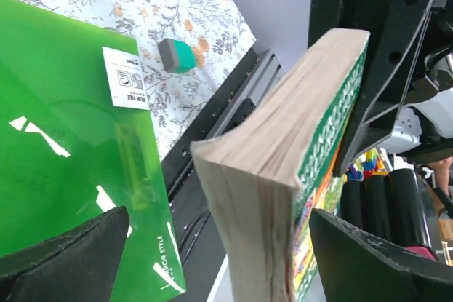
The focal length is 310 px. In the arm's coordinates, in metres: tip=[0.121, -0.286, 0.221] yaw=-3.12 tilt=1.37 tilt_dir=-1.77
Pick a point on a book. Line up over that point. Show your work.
Book: at (264, 164)
Where the gripper would land: (57, 254)
Gap right in the image ≈ -0.023 m (measured parallel to the ground, though from here the point appears right of the landing spot)
Gap up in the image ≈ 0.004 m
Image right, in the arm's axes = (cos(yaw), sin(yaw)) = (cos(-3.12), sin(-3.12)) = (-1.000, -0.022)
Image up, in the arm's axes = (-sin(yaw), cos(yaw)) = (0.022, -1.000)
Move = gap right × image right + gap up × image up = -0.023 × (-1.000, -0.022) + 0.004 × (0.022, -1.000) = (0.023, -0.003) m
Target = tip + move = (0.121, -0.286) + (0.023, -0.003) = (0.144, -0.289) m
Length of the move = √(0.023² + (-0.003)²) = 0.023 m
Already lined up (within 0.02 m)? 0.023 ≥ 0.02, so no
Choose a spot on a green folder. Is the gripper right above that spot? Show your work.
Green folder: at (33, 156)
Where the gripper would land: (57, 254)
Gap right in the image ≈ -0.037 m
Gap up in the image ≈ 0.081 m
Image right, in the arm's axes = (cos(yaw), sin(yaw)) = (cos(-3.12), sin(-3.12)) = (-1.000, -0.022)
Image up, in the arm's axes = (-sin(yaw), cos(yaw)) = (0.022, -1.000)
Move = gap right × image right + gap up × image up = -0.037 × (-1.000, -0.022) + 0.081 × (0.022, -1.000) = (0.039, -0.080) m
Target = tip + move = (0.121, -0.286) + (0.039, -0.080) = (0.160, -0.366) m
Length of the move = √(0.039² + (-0.080)²) = 0.089 m
Lined up (within 0.02 m)? 0.089 ≥ 0.02, so no
